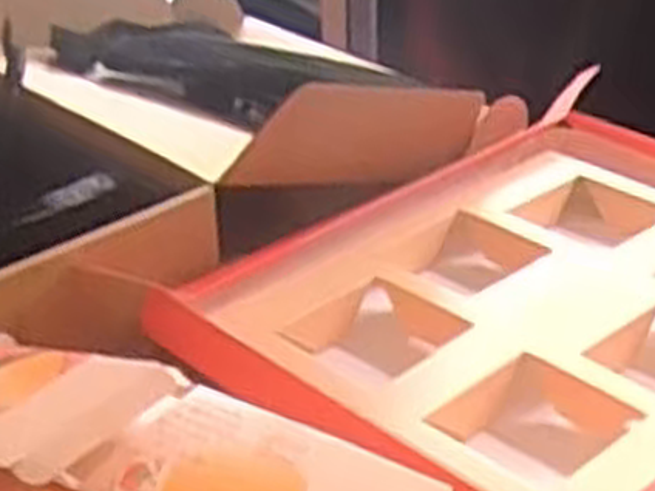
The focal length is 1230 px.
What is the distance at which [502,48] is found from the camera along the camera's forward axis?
2375mm

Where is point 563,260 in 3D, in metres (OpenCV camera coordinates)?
(0.153, 0.009, 0.793)

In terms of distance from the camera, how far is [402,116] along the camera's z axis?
2.853 feet

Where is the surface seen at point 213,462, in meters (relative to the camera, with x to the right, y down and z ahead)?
(-0.048, 0.093, 0.526)

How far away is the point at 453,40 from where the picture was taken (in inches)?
101.99

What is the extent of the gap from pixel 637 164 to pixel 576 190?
0.05 m

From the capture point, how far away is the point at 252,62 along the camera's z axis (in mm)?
1017

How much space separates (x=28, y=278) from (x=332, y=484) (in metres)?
0.27

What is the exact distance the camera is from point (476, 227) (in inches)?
33.70

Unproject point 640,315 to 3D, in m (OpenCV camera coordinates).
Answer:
(0.191, 0.043, 0.739)

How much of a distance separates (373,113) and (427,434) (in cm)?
27.8

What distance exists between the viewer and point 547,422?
69.6 centimetres

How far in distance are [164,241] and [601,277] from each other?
274mm

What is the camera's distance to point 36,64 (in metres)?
0.99

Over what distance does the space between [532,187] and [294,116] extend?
0.20m

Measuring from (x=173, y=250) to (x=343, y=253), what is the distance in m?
0.12

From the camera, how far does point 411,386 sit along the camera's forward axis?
688 mm

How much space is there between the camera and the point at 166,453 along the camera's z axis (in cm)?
53.0
